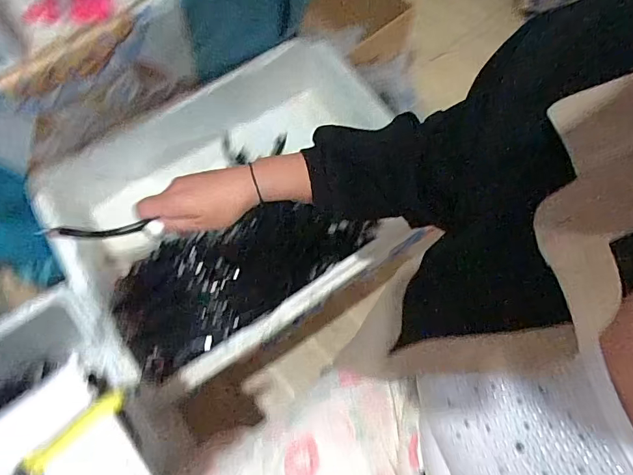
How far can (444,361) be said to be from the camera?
0.28m

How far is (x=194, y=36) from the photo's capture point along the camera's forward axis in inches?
26.33

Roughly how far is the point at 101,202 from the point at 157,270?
228 mm

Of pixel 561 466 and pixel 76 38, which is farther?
pixel 76 38

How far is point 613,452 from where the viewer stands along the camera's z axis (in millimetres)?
202

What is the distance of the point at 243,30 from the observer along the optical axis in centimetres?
73.8

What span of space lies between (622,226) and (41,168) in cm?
75.0

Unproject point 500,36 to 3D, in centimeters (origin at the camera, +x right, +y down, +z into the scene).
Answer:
(53.1, -58.2, 128.0)

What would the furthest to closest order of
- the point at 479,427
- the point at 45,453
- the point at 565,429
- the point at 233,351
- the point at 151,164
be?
the point at 151,164 > the point at 233,351 > the point at 45,453 > the point at 479,427 > the point at 565,429

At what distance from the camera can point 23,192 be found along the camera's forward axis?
690 millimetres

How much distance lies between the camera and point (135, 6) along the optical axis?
1.852 feet

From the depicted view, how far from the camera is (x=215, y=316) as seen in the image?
0.66 m

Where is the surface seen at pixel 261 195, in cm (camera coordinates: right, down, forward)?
(-5.7, -4.2, 44.6)

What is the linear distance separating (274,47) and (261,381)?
0.65 metres

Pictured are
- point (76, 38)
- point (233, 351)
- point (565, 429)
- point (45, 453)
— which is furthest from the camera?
point (233, 351)

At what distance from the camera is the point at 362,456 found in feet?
1.39

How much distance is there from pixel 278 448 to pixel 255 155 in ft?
2.11

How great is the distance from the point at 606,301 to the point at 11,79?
620 mm

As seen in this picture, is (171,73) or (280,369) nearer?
(171,73)

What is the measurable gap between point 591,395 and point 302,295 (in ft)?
1.59

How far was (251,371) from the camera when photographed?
34.86 inches

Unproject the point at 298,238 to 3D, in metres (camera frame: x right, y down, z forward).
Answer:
(-0.029, 0.002, 0.697)

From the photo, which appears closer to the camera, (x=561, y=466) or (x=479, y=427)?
(x=561, y=466)
